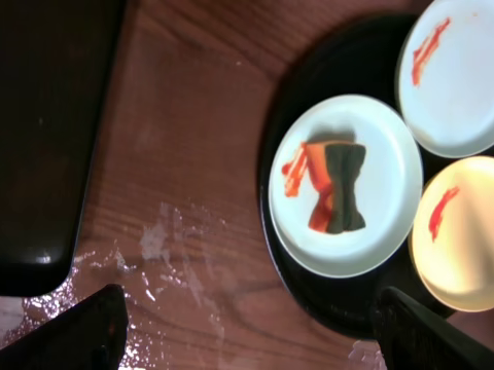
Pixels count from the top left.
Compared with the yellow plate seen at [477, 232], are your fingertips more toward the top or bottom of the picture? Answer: bottom
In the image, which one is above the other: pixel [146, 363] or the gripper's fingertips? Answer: the gripper's fingertips
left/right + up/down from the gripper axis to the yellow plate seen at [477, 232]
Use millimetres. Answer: 286 to the right, 168 down
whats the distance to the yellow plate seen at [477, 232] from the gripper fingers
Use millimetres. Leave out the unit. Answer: 436
